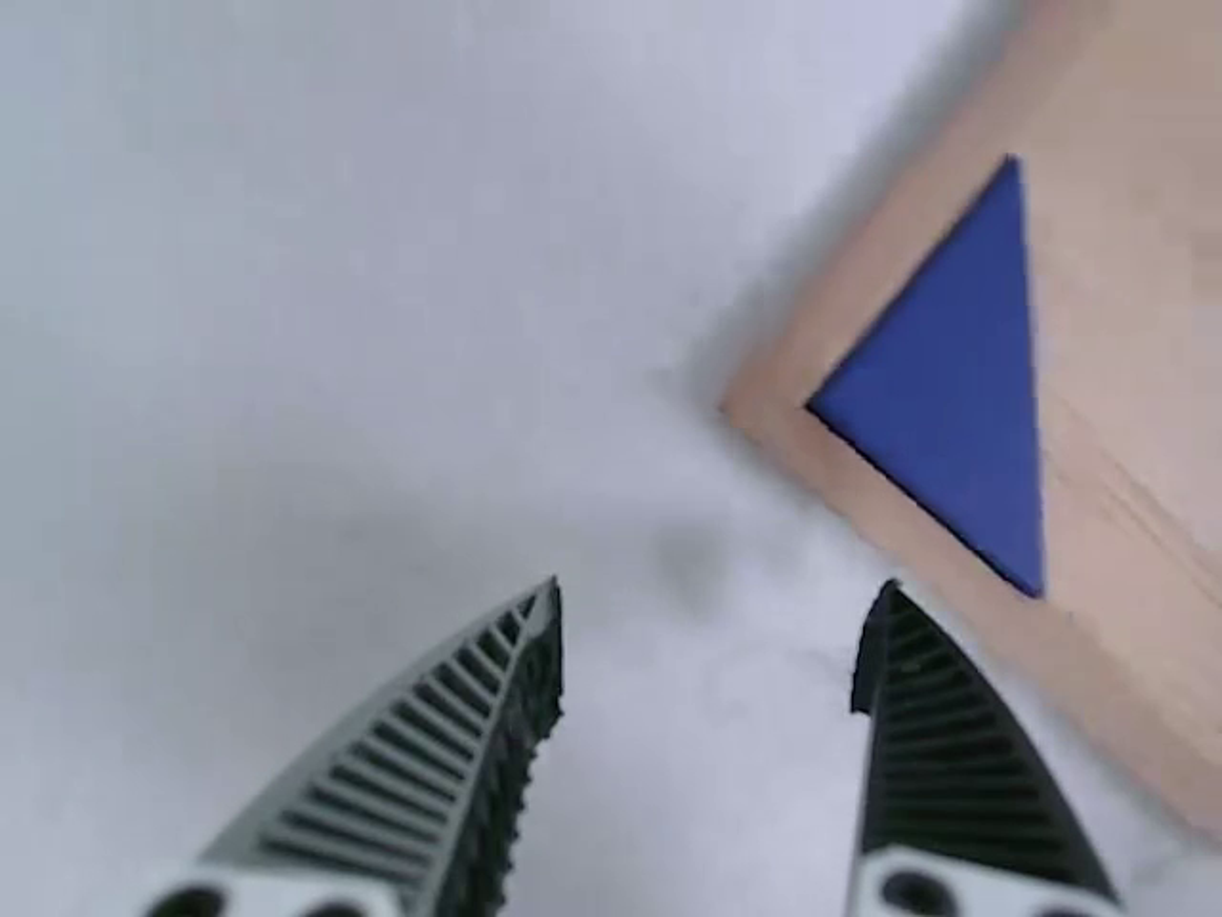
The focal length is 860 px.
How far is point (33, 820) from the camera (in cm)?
15.7
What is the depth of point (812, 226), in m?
0.14
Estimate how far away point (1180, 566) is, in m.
0.14
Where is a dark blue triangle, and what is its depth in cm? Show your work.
Position in the image: (955, 423)
Opposite edges: (819, 388), (1034, 376)
Size in pixels = sqrt((1034 - 819)^2 + (388 - 376)^2) = 215 px
True size ≈ 3.3 cm
Distance = focal length * true size / size in pixels = 860 * 3.3 / 215 = 13.2 cm
